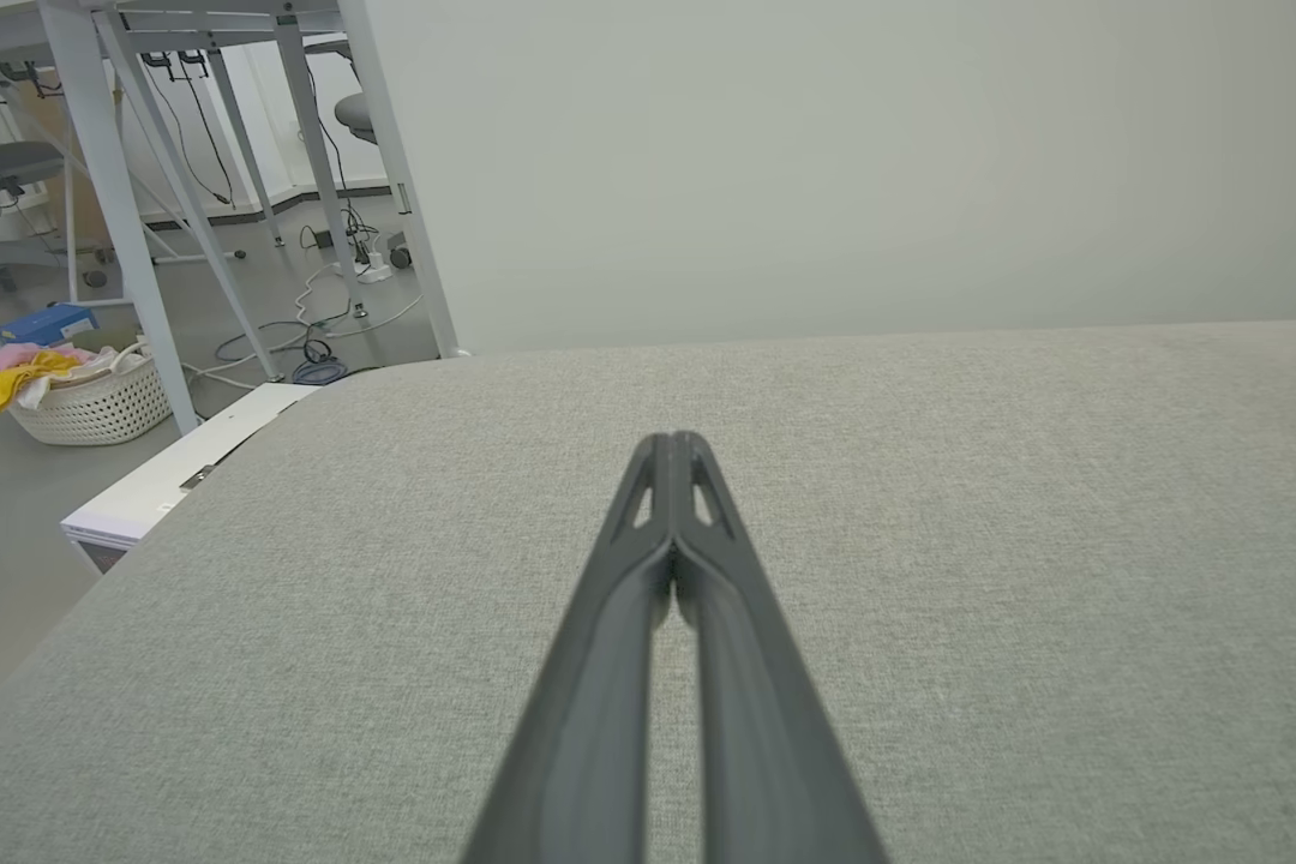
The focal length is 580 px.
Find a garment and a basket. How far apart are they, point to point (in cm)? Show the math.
Garment: pixel (0, 385), depth ≈ 102.1 cm
Basket: pixel (101, 409), depth ≈ 108.8 cm
Difference across the image ≈ 15.1 cm
Depth difference = 108.8 - 102.1 = 6.7 cm
Total distance = √(difference across the image² + depth difference²) = √(15.1² + 6.7²) = 16.5 cm
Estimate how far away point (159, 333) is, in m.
0.967
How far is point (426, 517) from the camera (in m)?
0.319
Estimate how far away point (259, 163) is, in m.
2.502
